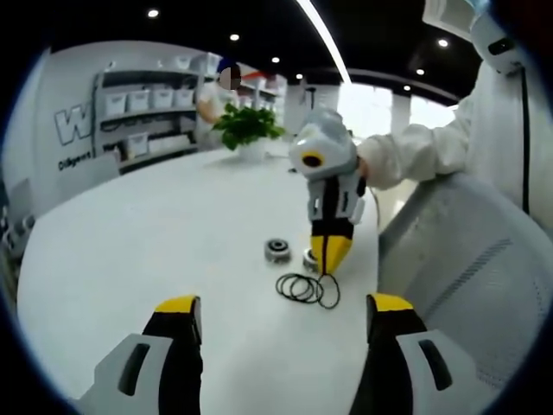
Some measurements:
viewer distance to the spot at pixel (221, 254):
10.8 inches
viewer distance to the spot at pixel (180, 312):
3.0 inches
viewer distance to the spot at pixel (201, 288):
8.3 inches
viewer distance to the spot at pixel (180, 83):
77.5 inches
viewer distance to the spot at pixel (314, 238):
9.0 inches
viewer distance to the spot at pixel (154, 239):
11.4 inches
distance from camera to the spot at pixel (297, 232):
13.6 inches
